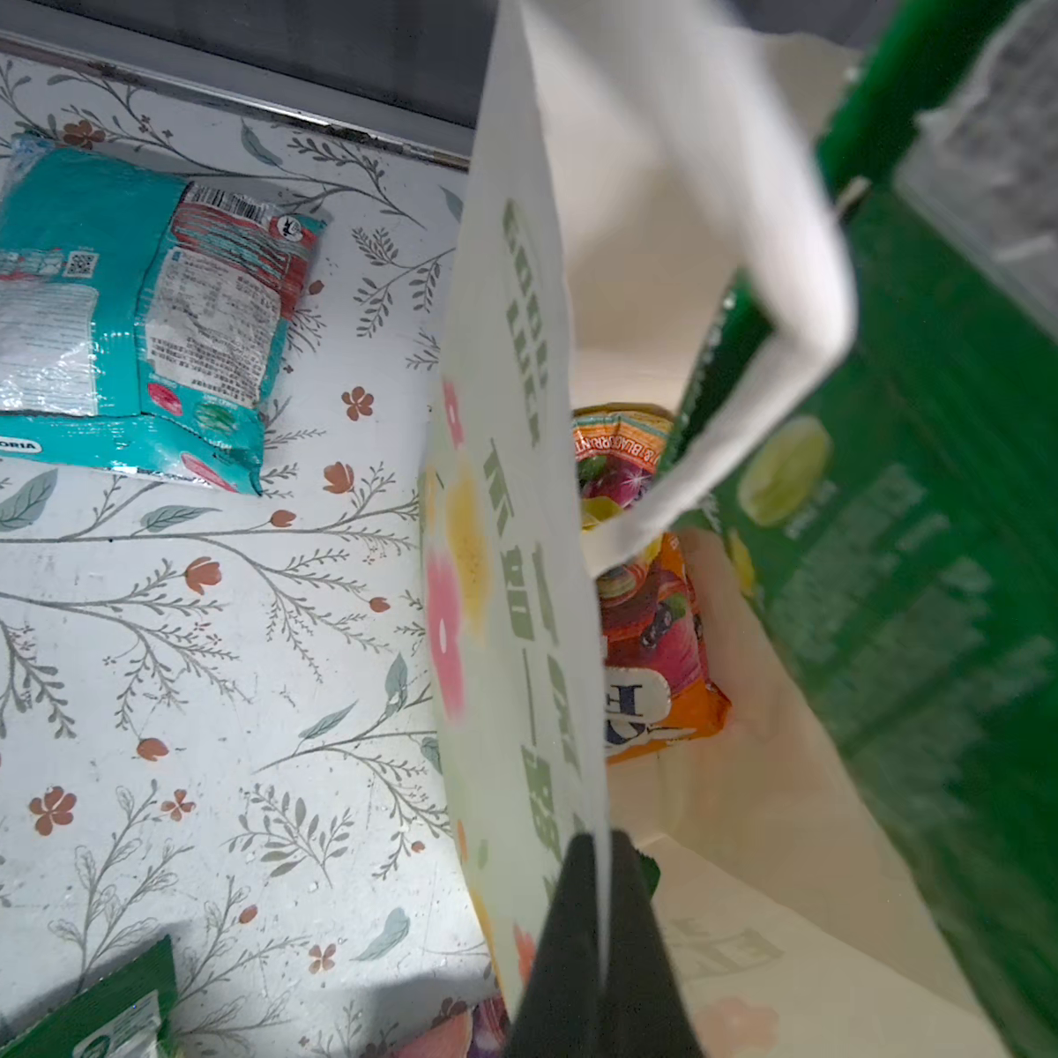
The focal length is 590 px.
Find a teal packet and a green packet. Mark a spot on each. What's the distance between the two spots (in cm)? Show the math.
Teal packet: pixel (116, 339), depth ≈ 24.9 cm
Green packet: pixel (111, 1023), depth ≈ 23.0 cm
Difference across the image ≈ 25.4 cm
Depth difference = 24.9 - 23.0 = 1.9 cm
Distance = √(difference across the image² + depth difference²) = √(25.4² + 1.9²) = 25.5 cm
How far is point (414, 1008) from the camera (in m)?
0.284
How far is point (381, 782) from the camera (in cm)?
29.4
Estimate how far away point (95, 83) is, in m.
0.299
